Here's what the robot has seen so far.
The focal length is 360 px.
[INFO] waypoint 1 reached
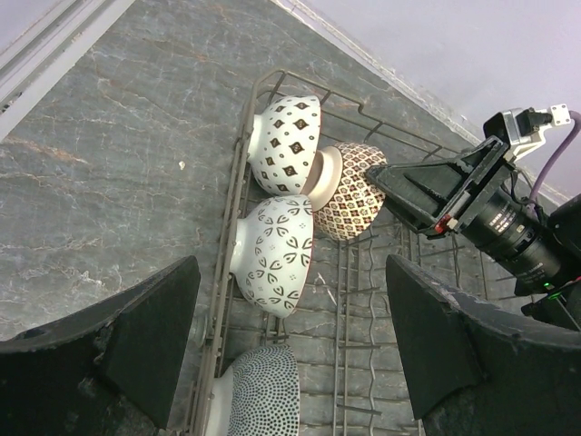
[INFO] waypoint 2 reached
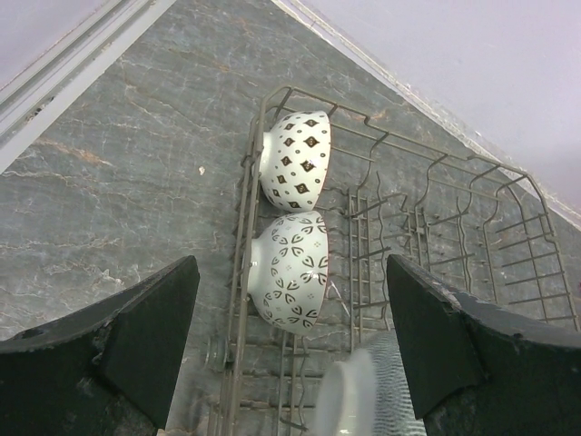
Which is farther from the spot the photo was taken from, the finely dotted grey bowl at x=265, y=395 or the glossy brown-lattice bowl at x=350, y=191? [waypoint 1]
the glossy brown-lattice bowl
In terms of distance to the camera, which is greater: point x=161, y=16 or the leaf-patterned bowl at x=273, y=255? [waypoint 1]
point x=161, y=16
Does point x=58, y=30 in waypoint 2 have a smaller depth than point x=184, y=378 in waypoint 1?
nope
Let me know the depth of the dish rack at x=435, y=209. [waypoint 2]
551 mm
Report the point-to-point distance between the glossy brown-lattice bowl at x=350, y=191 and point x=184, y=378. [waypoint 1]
238 mm
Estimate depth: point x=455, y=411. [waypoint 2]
85 mm
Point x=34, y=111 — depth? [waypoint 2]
354 mm
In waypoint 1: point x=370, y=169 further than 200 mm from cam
yep
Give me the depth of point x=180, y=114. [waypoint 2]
419 mm
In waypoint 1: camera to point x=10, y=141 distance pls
329 mm
